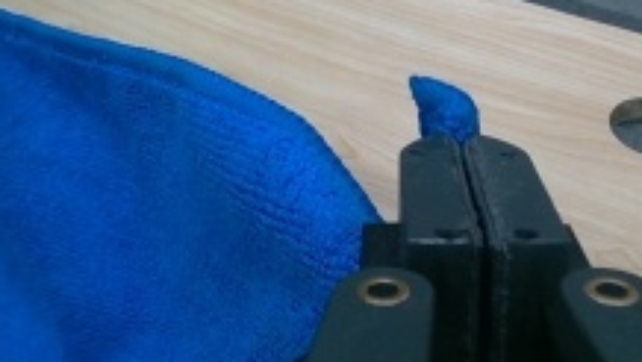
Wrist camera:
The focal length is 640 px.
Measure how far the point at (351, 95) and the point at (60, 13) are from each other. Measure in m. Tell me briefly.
~0.244 meters
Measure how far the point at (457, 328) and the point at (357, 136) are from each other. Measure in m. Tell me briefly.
~0.289 meters
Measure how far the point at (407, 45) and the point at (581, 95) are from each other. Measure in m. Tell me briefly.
~0.117 meters
